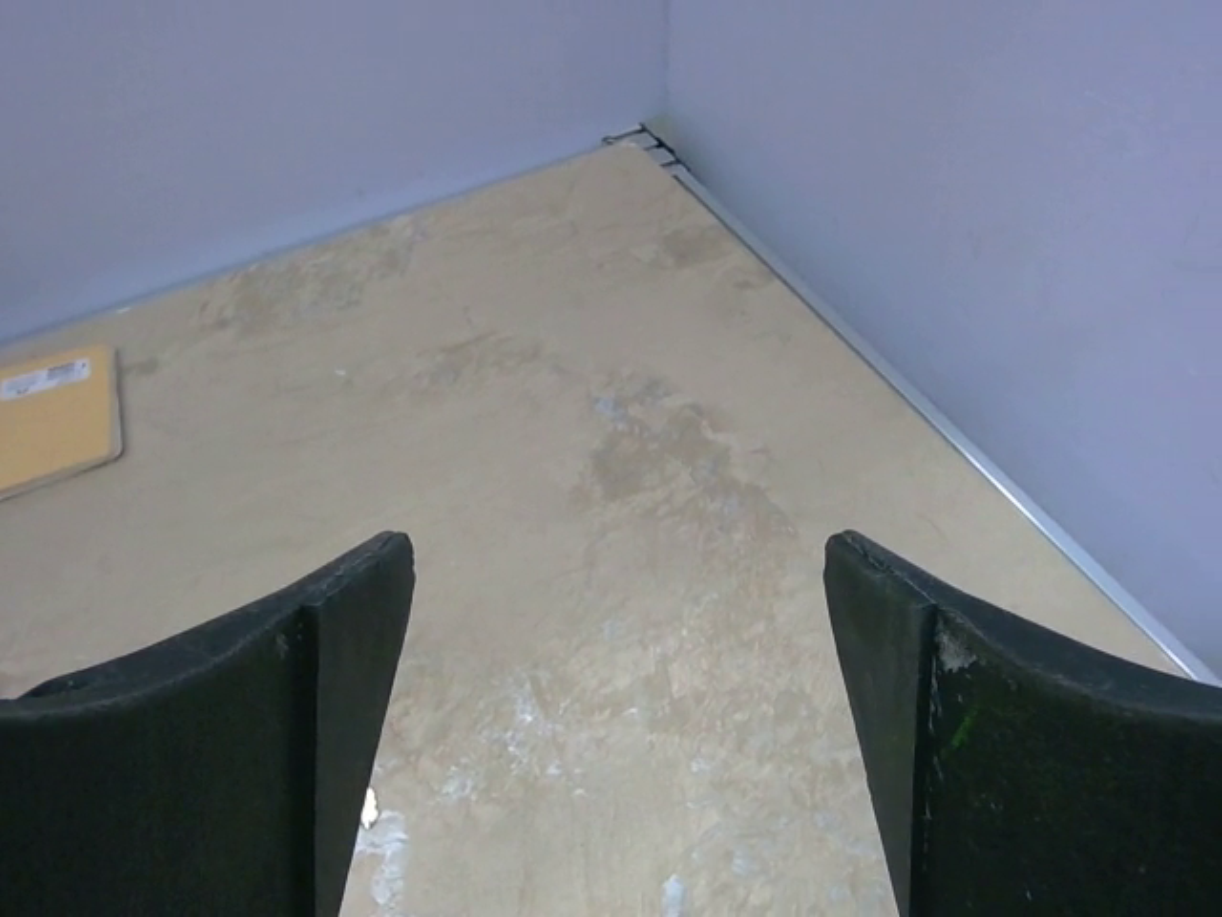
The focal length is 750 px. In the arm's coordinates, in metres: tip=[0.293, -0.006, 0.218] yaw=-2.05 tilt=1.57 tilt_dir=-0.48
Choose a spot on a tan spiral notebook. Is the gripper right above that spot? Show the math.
Tan spiral notebook: at (62, 430)
Spot straight below the gripper: (655, 815)
Gap right in the picture ≈ -0.346 m
Gap up in the picture ≈ 0.210 m
Picture right, in the arm's axes = (cos(yaw), sin(yaw)) = (cos(-2.05), sin(-2.05)) = (-0.461, -0.887)
Picture up, in the arm's axes = (-sin(yaw), cos(yaw)) = (0.887, -0.461)
Move = gap right × picture right + gap up × picture up = -0.346 × (-0.461, -0.887) + 0.210 × (0.887, -0.461) = (0.346, 0.210) m
Target = tip + move = (0.293, -0.006) + (0.346, 0.210) = (0.639, 0.204) m
Distance to move = √(0.346² + 0.210²) = 0.405 m
Lined up (within 0.02 m)? 0.405 ≥ 0.02, so no
